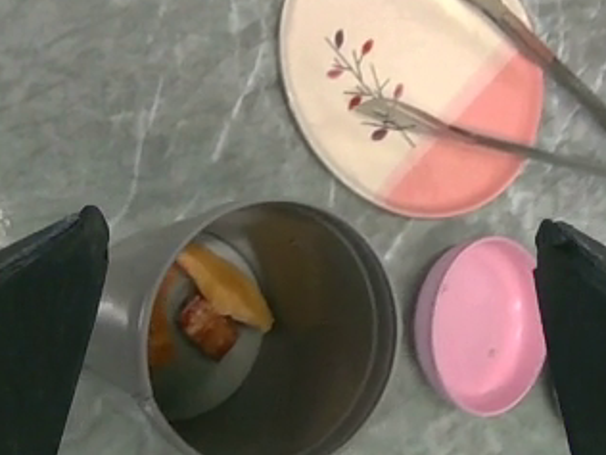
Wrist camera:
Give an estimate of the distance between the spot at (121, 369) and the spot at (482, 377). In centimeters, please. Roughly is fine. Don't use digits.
Twenty-nine centimetres.
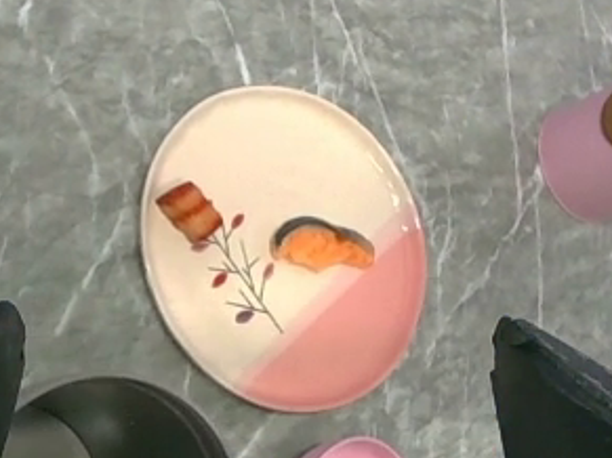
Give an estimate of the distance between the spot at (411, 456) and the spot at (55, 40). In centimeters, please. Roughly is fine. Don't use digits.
Thirty-four centimetres.
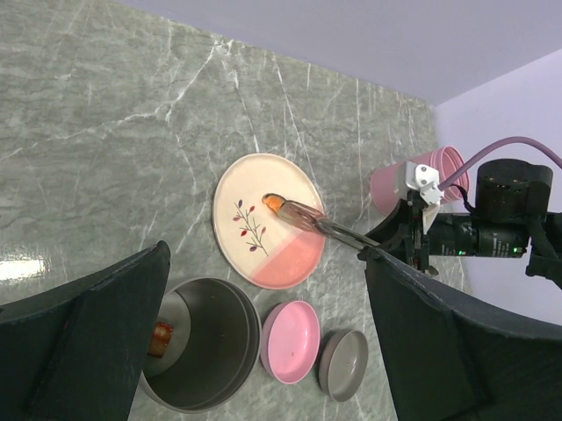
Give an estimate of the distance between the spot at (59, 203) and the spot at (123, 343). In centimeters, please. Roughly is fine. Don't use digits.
Thirty-two centimetres.
